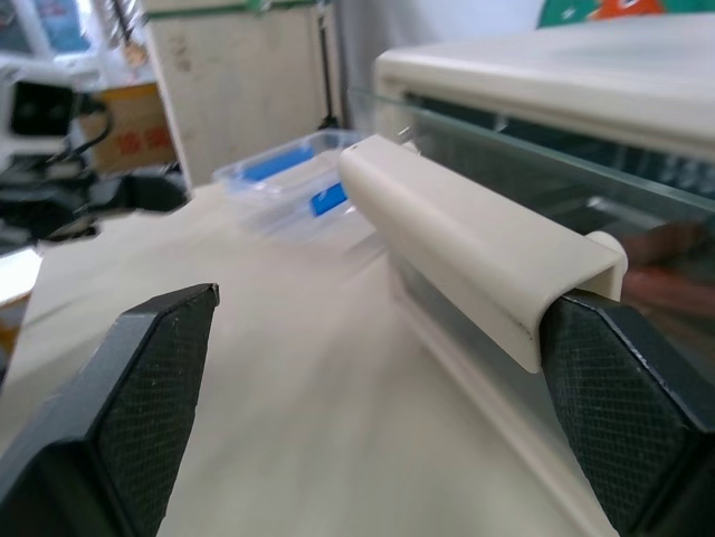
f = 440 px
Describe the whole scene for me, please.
A gripper with two black, textured fingers is at the cream handle of an appliance with a glass door, which stands on a pale tabletop. Behind it are a clear plastic container with blue parts and a light-coloured panel. Blurry dark equipment and a cardboard box appear on the left.

For my depth test, please say which of the handle at (470, 242) and pixel (675, 361) is the farther object.
The handle at (470, 242).

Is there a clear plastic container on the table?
Yes, towards the back.

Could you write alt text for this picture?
Two black gripper fingers reach towards a cream-coloured handle on a glass-fronted appliance sitting on a pale table.

Given pixel (130, 446) and pixel (189, 386), return the one farther from the camera.
Pixel (189, 386).

In the actual world, pixel (325, 198) is how far from the handle at (470, 242)? I need it in centimeters.
34.4 cm.

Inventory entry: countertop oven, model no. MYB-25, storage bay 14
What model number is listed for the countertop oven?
The listed model number is MYB-25.

